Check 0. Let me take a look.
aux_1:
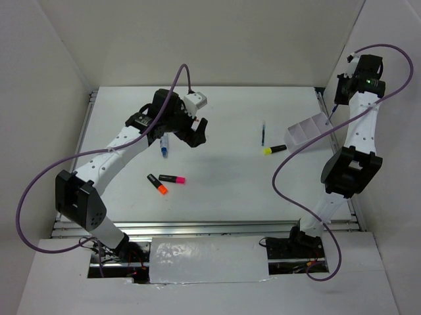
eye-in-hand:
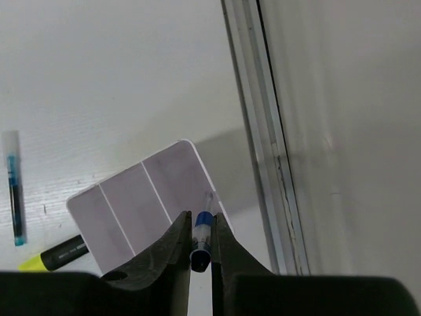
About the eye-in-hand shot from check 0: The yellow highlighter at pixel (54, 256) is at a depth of 0.373 meters.
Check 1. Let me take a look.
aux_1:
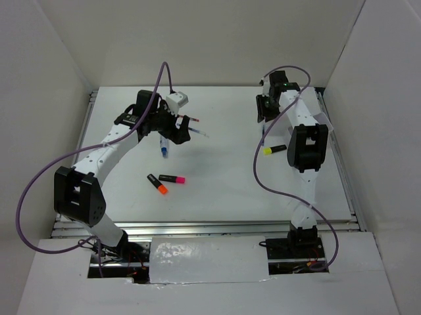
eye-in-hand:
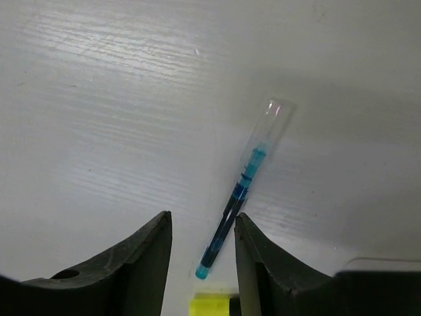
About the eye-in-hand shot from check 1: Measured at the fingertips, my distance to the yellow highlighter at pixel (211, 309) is 0.120 meters.
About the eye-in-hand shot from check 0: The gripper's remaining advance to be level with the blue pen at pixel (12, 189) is 0.150 meters.
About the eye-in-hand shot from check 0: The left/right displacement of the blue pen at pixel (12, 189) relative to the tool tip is 0.244 meters to the left.
